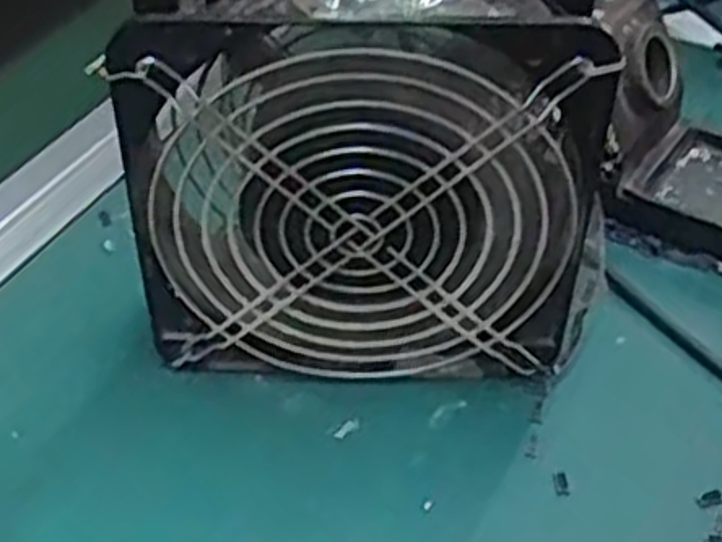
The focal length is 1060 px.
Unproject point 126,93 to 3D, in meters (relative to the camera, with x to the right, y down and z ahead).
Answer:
(-0.071, -0.053, 0.316)

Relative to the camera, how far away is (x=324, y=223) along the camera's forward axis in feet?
1.124

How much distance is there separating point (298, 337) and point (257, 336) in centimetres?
1.5

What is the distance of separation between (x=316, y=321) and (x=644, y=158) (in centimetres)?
17.8

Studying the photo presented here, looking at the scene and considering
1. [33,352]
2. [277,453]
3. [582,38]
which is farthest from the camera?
[33,352]

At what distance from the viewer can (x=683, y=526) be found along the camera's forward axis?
359 millimetres

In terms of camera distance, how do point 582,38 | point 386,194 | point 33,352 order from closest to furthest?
point 582,38 → point 386,194 → point 33,352

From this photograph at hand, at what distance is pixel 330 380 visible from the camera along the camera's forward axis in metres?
0.396

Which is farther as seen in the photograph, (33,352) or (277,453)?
(33,352)

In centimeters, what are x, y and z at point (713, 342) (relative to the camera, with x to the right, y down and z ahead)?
(13.6, 2.8, 41.4)

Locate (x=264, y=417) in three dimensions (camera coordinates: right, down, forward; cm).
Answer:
(-3.5, 5.3, 38.3)

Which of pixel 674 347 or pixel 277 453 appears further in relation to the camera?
pixel 674 347

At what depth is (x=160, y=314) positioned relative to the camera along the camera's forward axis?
1.248ft

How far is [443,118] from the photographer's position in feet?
1.036

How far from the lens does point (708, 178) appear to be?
0.469 m

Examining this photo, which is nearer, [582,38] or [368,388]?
[582,38]

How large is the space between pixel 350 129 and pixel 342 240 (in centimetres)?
4.2

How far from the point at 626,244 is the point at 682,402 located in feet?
0.274

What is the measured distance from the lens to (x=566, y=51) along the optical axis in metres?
0.304

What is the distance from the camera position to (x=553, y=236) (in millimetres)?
349

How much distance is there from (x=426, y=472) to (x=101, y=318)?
14.9 centimetres

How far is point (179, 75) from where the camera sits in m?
0.309

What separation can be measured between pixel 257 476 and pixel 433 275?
0.092 meters
